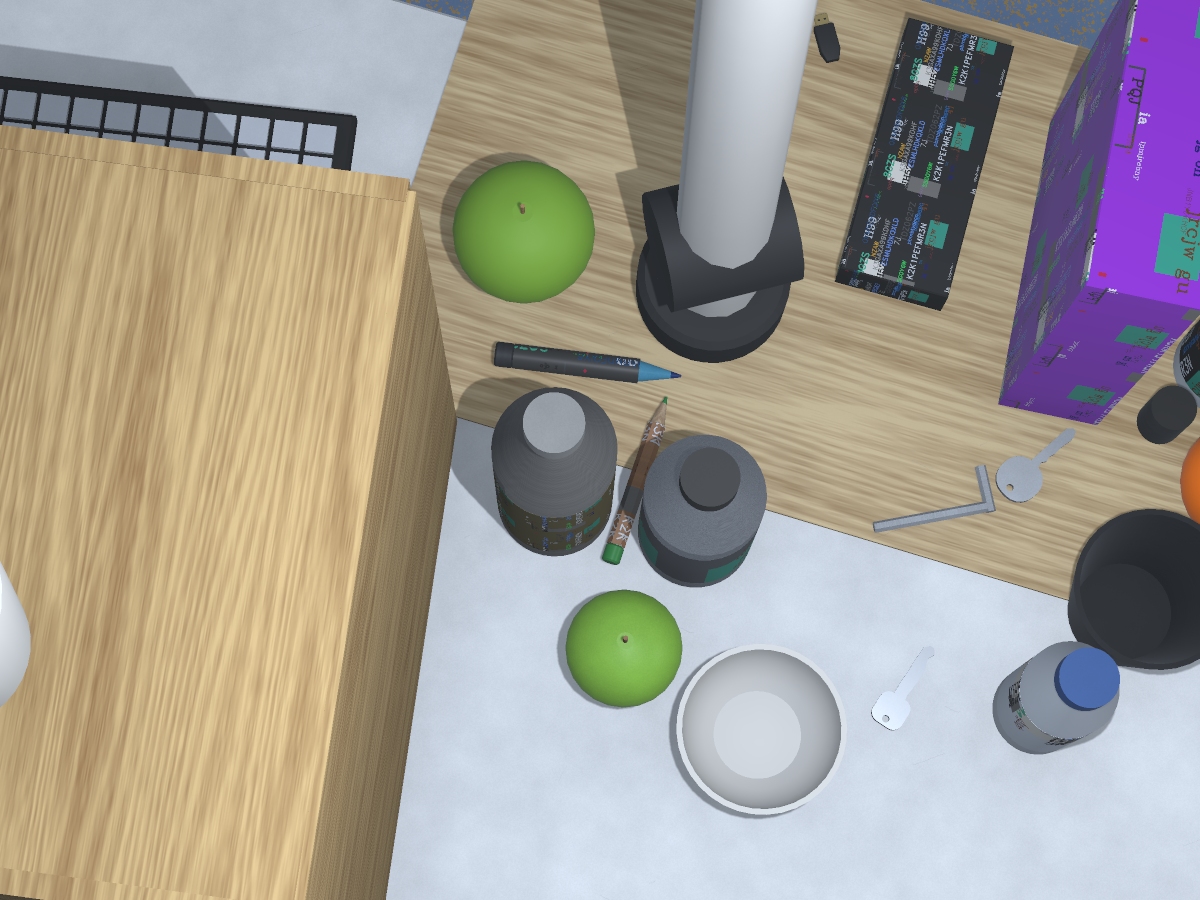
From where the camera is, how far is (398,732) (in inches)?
49.52

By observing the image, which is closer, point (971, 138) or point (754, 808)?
point (754, 808)

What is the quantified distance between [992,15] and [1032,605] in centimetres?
113.0

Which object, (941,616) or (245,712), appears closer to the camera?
(245,712)

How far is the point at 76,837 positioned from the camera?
0.93m

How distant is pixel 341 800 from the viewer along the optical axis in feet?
3.32

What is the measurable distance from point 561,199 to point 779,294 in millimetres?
131

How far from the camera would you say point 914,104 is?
1393mm

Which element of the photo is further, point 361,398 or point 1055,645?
point 1055,645

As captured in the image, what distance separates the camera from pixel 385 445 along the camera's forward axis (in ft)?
3.28

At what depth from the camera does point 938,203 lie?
138.0 cm

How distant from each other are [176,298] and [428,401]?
0.719 feet

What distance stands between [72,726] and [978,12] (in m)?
1.62

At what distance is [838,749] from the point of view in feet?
4.30

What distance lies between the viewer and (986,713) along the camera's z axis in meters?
1.35

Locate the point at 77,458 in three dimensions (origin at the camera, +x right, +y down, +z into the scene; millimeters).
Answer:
(-203, 3, 961)

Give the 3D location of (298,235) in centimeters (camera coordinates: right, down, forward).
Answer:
(-12.0, -8.5, 98.2)
